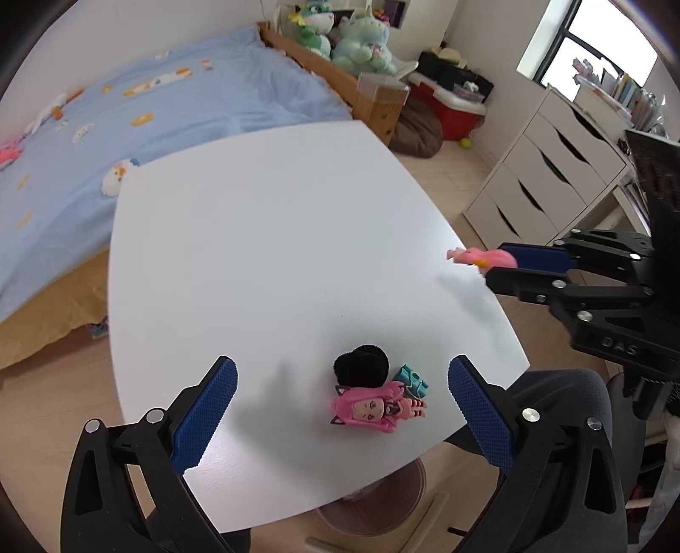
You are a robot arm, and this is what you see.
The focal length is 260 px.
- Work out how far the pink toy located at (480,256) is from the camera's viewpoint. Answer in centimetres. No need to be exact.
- 15 cm
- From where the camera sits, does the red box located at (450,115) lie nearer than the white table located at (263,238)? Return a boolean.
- False
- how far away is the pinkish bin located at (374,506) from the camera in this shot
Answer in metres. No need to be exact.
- 0.42 m
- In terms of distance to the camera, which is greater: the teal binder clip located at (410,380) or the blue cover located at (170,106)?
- The blue cover
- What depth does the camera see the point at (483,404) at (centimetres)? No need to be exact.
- 8 cm
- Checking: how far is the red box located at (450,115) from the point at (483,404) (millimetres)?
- 1532 mm
